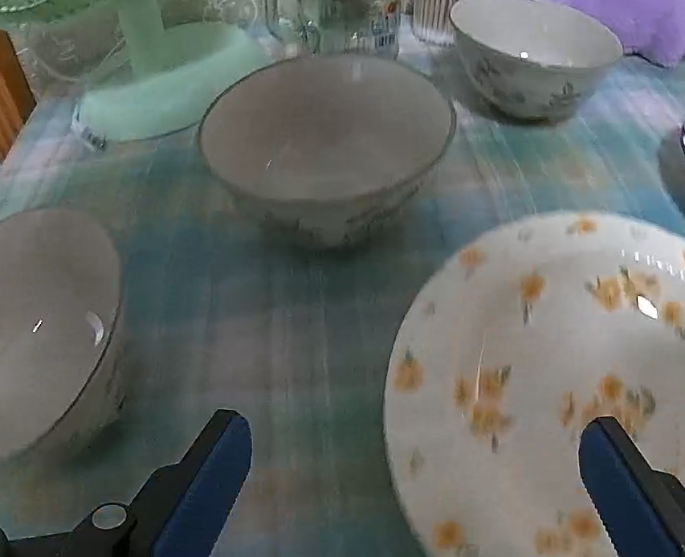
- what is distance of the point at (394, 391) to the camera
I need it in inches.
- Approximately 7.2 inches.
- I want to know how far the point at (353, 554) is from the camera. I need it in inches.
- Approximately 6.9 inches.
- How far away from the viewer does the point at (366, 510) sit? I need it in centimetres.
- Approximately 18.6 centimetres.
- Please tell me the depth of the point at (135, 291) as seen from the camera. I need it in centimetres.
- Approximately 26.2 centimetres.
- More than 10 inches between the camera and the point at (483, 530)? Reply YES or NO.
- NO.
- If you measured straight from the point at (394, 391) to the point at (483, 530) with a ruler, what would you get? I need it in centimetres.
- Approximately 6.2 centimetres.
